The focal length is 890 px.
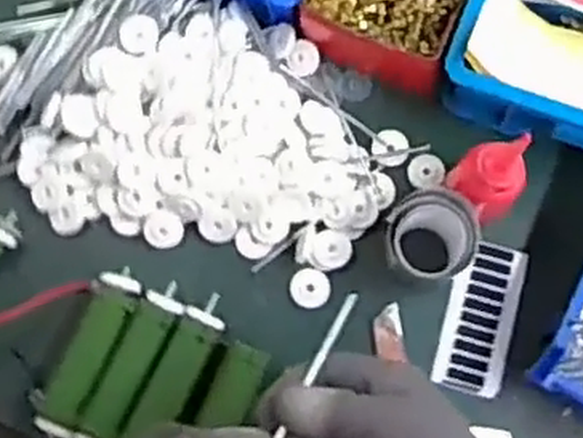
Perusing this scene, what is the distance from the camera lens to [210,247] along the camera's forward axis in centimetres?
65.6

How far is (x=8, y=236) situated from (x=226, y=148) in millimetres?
165

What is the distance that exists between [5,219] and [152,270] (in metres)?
0.11

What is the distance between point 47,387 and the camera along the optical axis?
63.0 centimetres

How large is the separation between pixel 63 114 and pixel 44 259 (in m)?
0.10

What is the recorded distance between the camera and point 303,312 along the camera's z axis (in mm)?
646

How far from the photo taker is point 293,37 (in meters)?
0.67

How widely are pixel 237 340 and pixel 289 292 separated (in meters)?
0.05

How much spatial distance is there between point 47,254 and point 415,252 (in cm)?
26.6

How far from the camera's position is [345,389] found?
0.47 m

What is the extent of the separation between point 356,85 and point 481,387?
239 millimetres

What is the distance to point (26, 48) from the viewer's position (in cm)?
68.4

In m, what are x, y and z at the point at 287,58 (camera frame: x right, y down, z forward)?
(-0.003, -0.122, 0.670)

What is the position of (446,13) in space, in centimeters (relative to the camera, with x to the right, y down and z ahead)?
(11.2, -14.9, 63.0)

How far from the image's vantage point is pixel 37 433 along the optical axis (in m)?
0.63

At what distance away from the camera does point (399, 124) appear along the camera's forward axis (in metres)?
0.67

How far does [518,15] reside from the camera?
2.135 feet

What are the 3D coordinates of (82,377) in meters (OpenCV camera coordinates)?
(-0.137, 0.103, 0.620)
